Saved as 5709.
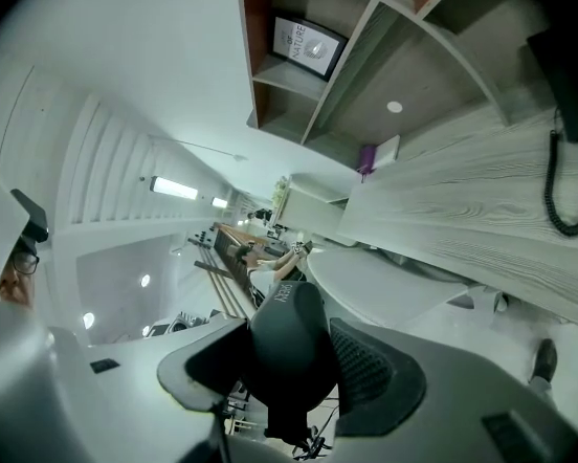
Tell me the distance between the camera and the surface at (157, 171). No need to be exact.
1.9 m
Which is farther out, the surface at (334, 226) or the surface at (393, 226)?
the surface at (334, 226)
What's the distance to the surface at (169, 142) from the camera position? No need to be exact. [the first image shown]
1.7 m
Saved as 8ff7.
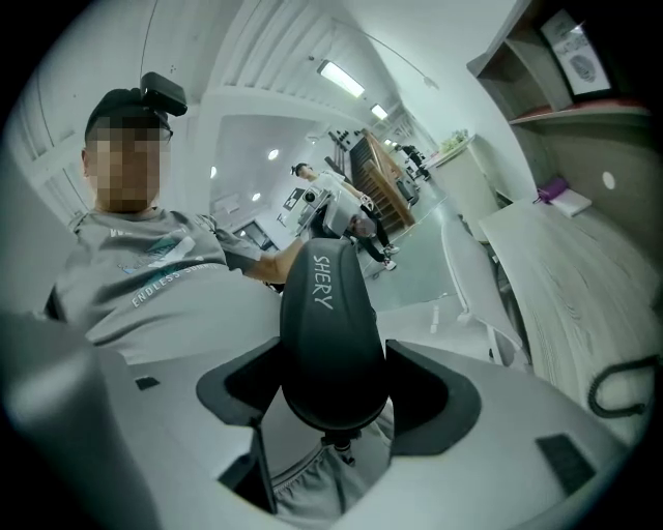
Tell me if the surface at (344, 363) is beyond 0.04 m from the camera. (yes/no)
yes
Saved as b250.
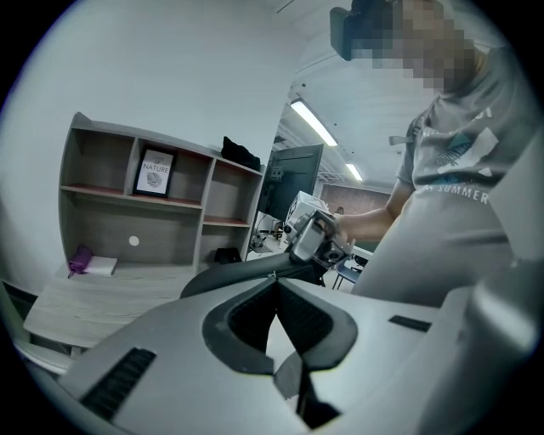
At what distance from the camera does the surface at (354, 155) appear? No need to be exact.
2.7 m
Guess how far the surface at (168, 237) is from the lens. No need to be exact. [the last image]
0.5 m
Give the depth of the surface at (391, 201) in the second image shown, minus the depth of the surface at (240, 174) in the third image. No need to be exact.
1.9 m
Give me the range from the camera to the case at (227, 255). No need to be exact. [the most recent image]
0.7 m
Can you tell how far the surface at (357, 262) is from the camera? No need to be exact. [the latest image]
2.4 m
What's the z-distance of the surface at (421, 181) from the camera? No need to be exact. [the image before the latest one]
3.7 m
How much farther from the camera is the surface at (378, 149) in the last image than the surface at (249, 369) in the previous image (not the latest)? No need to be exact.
2.1 m
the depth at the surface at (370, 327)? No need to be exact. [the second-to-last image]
0.1 m
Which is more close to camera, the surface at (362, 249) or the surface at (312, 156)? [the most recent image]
the surface at (312, 156)
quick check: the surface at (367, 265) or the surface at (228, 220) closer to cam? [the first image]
the surface at (367, 265)
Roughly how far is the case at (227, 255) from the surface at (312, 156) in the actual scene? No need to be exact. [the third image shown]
1.0 m
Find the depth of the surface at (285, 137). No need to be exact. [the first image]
0.7 m
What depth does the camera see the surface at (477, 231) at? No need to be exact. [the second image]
1.0 m
